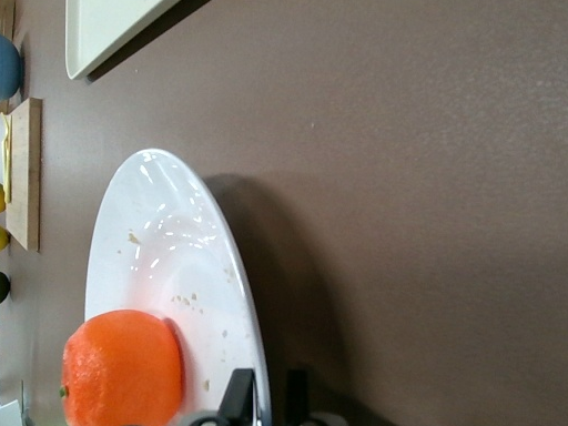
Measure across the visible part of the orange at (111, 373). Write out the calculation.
Physical size: about 6.3 cm
Edges: (62, 381), (181, 364)
Size in pixels = sqrt((181 - 62)^2 + (381 - 364)^2) = 120 px
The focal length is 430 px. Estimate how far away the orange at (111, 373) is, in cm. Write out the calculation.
Distance from the camera = focal length * physical size / size in pixels = 430 * 6.3 / 120 = 22.6 cm
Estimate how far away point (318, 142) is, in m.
0.165
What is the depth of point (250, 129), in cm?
20.1
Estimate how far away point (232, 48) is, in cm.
21.3
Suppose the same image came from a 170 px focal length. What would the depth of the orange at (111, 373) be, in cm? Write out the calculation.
Distance from the camera = focal length * physical size / size in pixels = 170 * 6.3 / 120 = 8.9 cm
